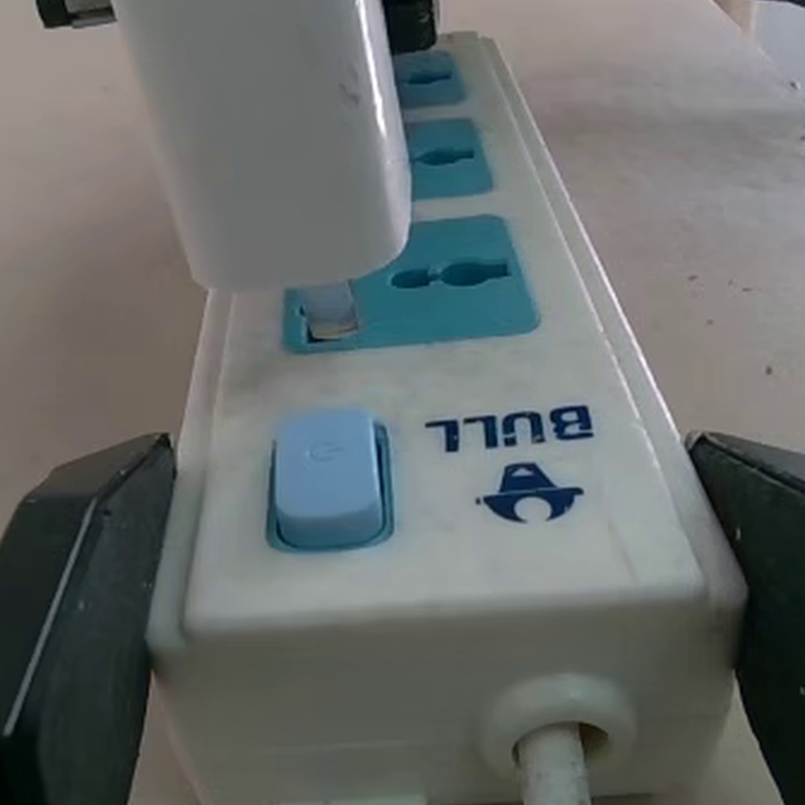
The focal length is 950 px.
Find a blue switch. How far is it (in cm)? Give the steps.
Position in the image: (330, 503)
Edges: (272, 480), (385, 480)
Apparent size = 385 - 272 = 113 px
Physical size ≈ 1.1 cm
Distance from the camera = focal length · physical size / apparent size = 950 · 1.1 / 113 = 9.2 cm
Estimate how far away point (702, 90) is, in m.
0.253
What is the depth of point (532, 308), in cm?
12.5
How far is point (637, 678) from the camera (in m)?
0.090
